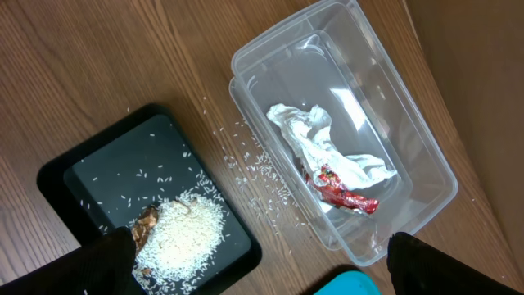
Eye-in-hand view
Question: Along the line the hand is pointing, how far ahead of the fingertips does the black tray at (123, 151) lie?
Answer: 26.6 centimeters ahead.

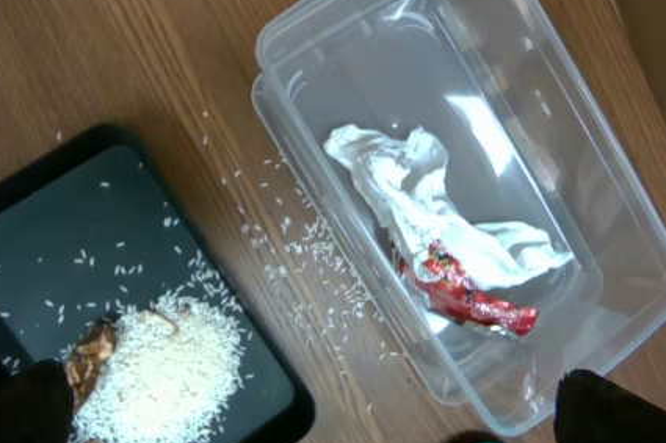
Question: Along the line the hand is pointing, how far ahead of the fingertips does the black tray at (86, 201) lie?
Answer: 27.5 centimeters ahead.

